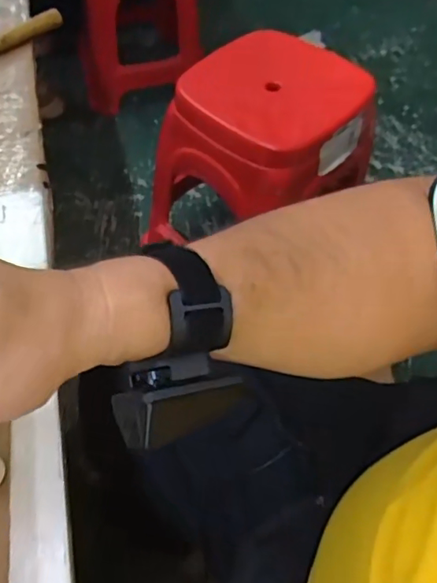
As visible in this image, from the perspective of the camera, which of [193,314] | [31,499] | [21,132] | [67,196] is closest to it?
[193,314]

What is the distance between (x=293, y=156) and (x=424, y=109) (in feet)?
3.332

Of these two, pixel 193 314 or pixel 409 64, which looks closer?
pixel 193 314

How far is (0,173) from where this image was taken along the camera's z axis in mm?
429

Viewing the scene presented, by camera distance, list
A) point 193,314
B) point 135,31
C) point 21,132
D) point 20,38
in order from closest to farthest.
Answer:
point 193,314
point 21,132
point 20,38
point 135,31

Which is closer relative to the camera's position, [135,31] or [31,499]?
[31,499]

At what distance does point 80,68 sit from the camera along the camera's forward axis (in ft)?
5.012

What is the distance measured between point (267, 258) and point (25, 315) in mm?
129

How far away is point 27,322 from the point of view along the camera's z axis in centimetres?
20.8

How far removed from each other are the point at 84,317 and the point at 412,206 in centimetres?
19.8

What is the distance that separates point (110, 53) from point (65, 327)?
1.499 meters

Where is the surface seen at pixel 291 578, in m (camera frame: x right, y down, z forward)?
(0.045, 0.198, 0.410)

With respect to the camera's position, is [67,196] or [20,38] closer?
[20,38]

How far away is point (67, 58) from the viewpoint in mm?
1495

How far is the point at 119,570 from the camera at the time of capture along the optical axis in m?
0.947

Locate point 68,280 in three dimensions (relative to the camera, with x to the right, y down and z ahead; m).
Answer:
(-0.071, -0.006, 0.241)

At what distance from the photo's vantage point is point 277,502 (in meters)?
0.471

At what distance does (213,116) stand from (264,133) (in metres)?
0.085

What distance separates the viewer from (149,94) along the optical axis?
158.6cm

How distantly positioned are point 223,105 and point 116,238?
22.44 inches

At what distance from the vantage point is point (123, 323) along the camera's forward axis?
241 millimetres

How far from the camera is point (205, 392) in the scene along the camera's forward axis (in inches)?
11.43

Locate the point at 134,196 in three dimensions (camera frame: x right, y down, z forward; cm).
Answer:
(-23.7, -26.2, 141.9)
